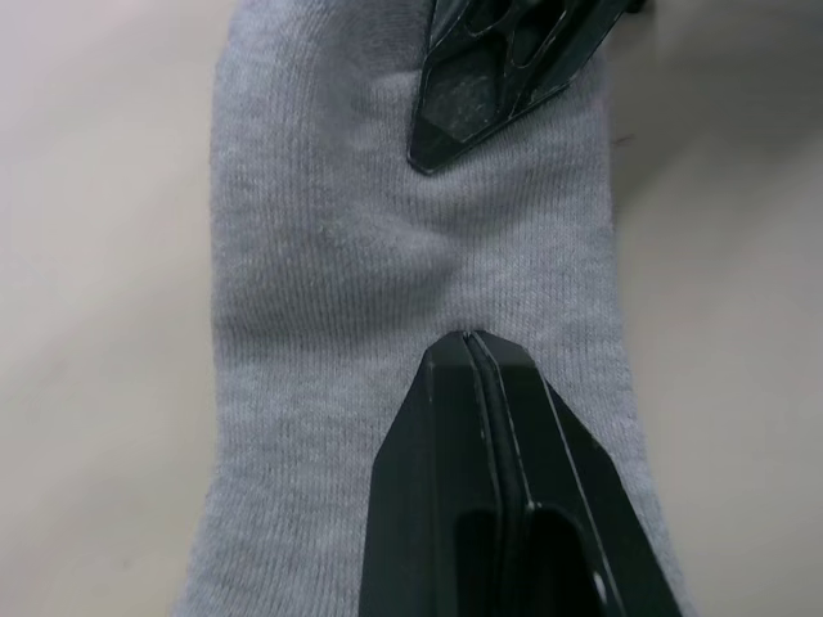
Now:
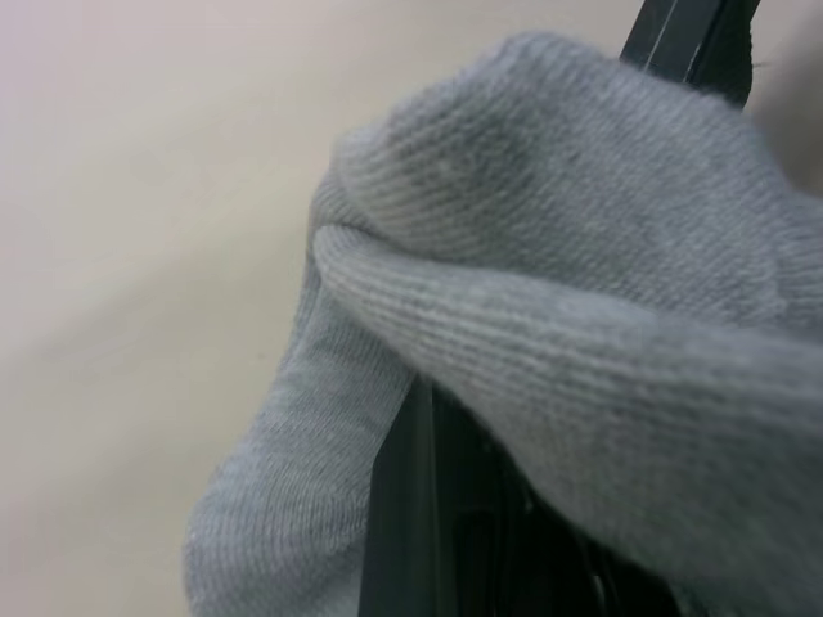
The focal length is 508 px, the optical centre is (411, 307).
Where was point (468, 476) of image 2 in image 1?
moved
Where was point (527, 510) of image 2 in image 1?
moved
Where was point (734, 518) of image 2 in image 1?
out of view
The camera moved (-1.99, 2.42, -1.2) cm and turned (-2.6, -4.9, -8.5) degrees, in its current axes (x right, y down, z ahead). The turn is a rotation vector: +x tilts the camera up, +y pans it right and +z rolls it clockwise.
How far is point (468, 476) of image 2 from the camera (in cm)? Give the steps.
Same point in image 1: it moved, so can't triangulate
Estimated depth ≈ 5.7 cm
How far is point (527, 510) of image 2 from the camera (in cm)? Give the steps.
Same point in image 1: it moved, so can't triangulate
Estimated depth ≈ 5.7 cm
